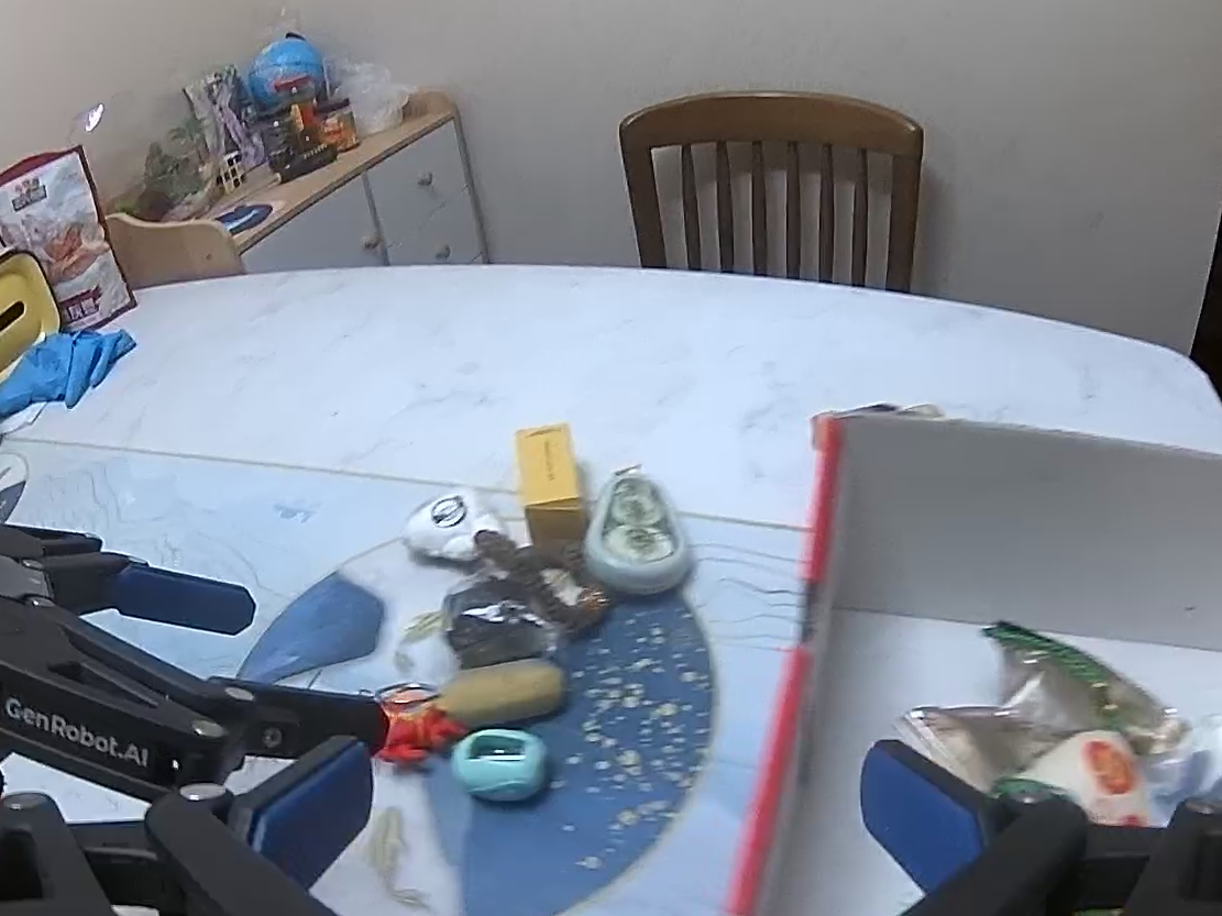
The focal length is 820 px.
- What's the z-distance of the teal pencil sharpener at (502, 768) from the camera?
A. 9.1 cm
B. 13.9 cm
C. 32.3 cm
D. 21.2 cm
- C
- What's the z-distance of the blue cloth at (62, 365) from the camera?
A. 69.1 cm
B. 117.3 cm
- A
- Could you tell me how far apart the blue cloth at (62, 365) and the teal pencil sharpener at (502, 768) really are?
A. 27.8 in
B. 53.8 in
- A
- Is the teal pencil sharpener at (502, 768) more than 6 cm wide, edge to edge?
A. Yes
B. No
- B
